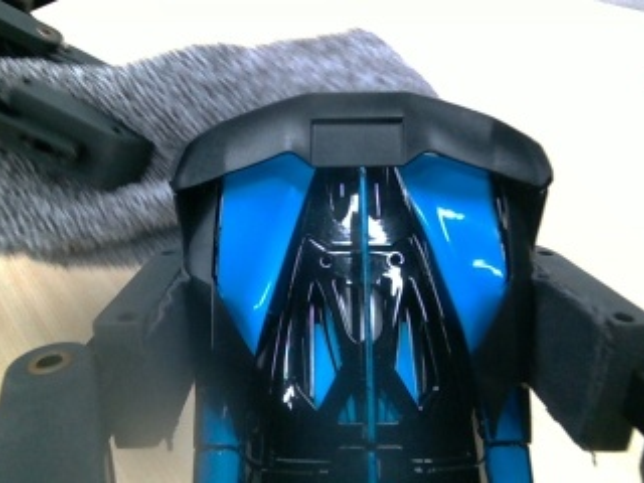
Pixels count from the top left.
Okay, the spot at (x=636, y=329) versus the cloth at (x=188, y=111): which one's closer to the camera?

spot at (x=636, y=329)

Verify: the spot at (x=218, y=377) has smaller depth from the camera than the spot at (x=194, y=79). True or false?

True.

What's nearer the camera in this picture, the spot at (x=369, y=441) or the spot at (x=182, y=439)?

spot at (x=369, y=441)

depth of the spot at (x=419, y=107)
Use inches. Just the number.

3.0

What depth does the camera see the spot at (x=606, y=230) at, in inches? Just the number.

8.4

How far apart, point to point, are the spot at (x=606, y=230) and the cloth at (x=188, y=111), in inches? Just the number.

7.9

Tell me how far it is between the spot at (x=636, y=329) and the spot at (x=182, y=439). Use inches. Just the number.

6.3

